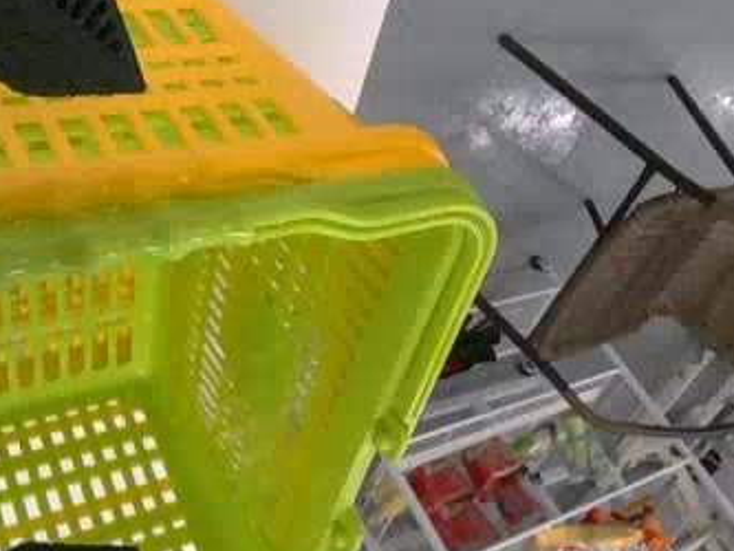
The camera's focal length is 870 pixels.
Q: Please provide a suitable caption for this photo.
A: Green and orange plastic baskets appear close to the camera, with a chair and a display of goods beyond.
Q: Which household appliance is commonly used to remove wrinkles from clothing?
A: An iron.
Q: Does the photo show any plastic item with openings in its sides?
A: Yes, there is plastic with rows of openings in its sides.
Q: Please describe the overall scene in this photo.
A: A bright green plastic basket and an orange one with slotted sides fill the left of the view. On the right, a brown chair with a dark metal frame appears at an odd angle against a grey surface. Below it, a white rack or case holds red packages and other goods.
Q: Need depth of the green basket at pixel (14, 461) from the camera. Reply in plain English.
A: Along the camera's viewing axis, the green basket at pixel (14, 461) is 509 mm out.
